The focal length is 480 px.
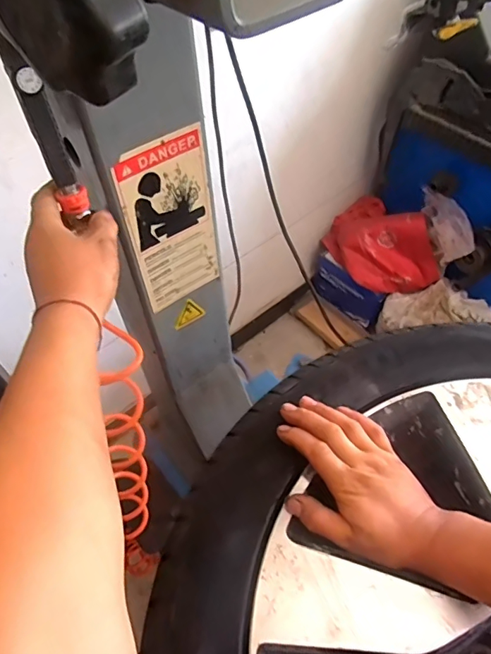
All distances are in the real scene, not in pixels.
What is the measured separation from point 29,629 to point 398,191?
1536 millimetres

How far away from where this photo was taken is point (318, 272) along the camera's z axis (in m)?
1.606

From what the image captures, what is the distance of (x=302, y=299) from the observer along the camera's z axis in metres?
1.669

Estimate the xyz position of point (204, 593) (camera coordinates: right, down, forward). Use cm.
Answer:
(-3.3, 21.5, 38.3)

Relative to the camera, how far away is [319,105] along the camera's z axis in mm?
1233

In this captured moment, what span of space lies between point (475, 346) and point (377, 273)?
38.11 inches

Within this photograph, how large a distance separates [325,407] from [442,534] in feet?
0.469

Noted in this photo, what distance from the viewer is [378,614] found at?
1.221 ft

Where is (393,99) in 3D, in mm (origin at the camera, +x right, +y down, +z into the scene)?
(392, -606, 1267)

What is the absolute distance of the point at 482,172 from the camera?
3.957 feet

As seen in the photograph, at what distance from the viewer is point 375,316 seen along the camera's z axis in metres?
1.530

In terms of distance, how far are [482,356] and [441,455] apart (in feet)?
0.396

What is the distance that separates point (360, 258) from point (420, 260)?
17.4cm

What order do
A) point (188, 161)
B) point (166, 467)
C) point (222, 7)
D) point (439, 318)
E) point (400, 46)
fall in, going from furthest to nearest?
point (439, 318), point (400, 46), point (166, 467), point (188, 161), point (222, 7)

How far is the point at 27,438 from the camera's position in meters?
0.245

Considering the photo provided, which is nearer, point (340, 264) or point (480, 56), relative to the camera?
point (480, 56)

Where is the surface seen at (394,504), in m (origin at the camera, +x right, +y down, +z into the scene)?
(0.126, 0.150, 0.402)

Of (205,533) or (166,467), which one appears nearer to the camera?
(205,533)

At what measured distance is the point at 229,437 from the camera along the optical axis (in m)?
0.475

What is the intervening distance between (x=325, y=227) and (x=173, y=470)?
100.2 centimetres

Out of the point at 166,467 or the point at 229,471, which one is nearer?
the point at 229,471

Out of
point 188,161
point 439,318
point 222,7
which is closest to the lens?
point 222,7

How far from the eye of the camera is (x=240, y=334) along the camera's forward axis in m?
1.592
